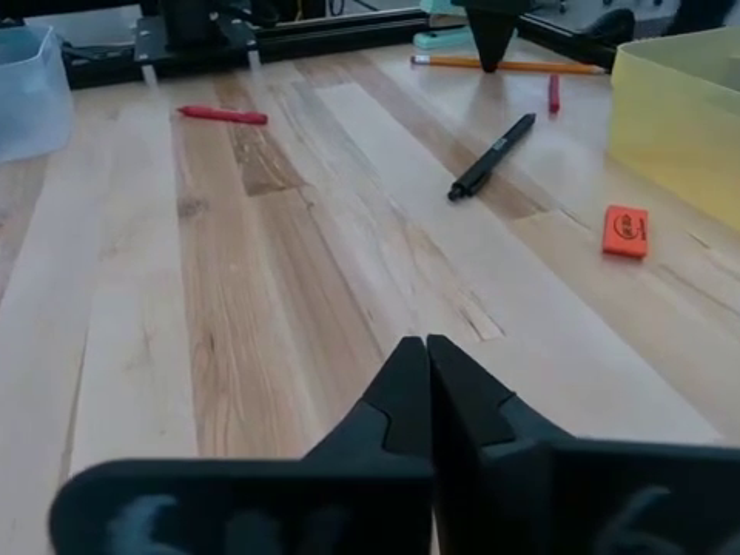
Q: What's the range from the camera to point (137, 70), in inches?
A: 19.9 in
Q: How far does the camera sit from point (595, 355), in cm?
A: 20.8 cm
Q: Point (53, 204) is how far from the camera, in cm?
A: 32.1 cm
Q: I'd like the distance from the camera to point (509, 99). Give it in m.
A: 0.434 m
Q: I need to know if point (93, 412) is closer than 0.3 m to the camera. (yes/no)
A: yes
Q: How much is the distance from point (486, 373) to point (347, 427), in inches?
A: 1.1 in
